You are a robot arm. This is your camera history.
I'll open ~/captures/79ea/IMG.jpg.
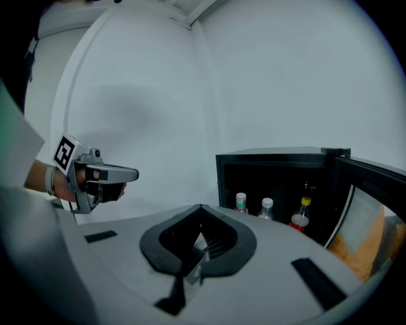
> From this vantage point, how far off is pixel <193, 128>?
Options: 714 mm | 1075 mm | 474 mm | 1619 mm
714 mm
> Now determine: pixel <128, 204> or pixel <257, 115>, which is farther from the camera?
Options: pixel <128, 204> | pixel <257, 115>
pixel <257, 115>
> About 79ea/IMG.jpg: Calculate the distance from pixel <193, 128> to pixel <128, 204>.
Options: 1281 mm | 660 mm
660 mm
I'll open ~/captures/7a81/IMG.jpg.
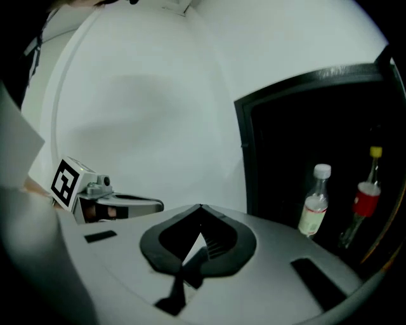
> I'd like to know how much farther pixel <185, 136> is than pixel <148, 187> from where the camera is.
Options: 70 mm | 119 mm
119 mm
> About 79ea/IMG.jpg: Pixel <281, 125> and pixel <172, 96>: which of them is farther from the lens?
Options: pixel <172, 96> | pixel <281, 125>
pixel <172, 96>
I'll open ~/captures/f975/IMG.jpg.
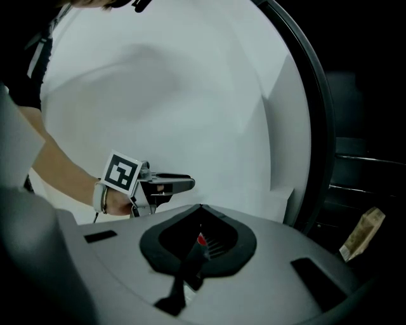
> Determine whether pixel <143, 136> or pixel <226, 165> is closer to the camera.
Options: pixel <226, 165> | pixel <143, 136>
pixel <143, 136>
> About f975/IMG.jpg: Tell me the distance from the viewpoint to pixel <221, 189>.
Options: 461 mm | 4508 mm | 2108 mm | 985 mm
461 mm
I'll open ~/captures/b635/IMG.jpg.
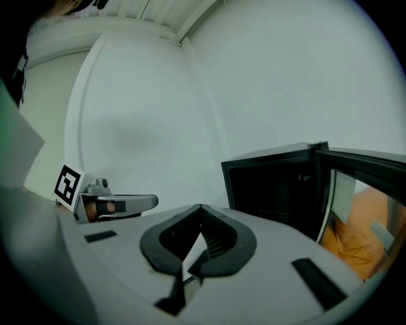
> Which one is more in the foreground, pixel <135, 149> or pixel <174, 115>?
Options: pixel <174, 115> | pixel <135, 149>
pixel <135, 149>
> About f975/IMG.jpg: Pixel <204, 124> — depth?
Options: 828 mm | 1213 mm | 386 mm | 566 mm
386 mm
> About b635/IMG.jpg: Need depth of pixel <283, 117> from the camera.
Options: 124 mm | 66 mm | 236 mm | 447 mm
447 mm
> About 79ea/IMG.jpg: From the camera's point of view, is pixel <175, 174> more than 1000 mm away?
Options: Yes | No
No
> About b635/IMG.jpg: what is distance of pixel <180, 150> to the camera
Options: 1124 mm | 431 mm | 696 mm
696 mm
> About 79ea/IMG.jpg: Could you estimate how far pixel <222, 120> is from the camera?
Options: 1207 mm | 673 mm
673 mm
